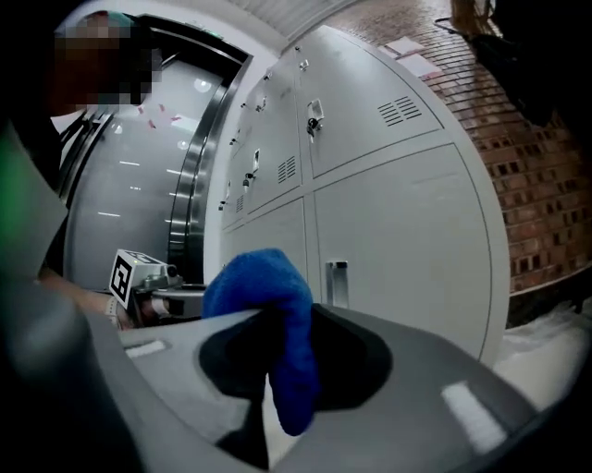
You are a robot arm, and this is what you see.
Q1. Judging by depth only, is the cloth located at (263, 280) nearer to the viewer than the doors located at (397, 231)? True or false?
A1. true

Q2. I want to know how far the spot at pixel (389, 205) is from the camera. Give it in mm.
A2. 182 millimeters

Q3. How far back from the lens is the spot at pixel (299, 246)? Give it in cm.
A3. 29.7 centimeters

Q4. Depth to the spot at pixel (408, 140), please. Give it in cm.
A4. 16.1 centimeters

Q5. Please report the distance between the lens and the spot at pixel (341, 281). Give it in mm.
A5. 221 millimeters

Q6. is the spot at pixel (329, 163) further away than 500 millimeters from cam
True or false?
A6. false

